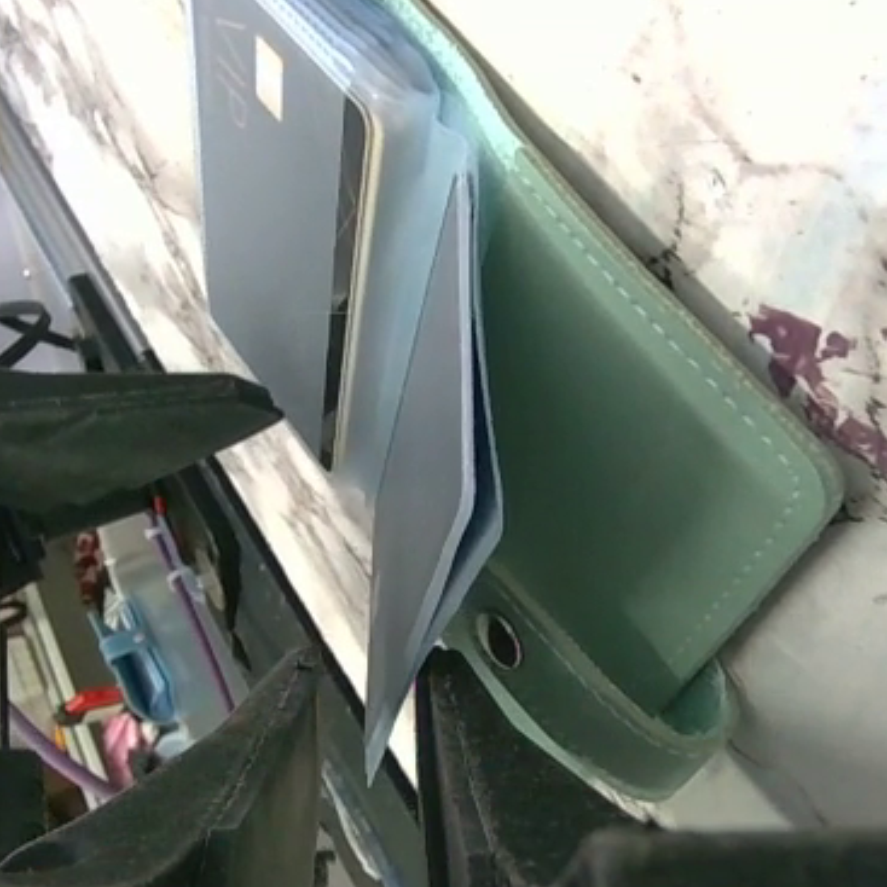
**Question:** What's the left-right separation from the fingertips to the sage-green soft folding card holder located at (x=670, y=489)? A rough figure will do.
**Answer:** Right by 4 cm.

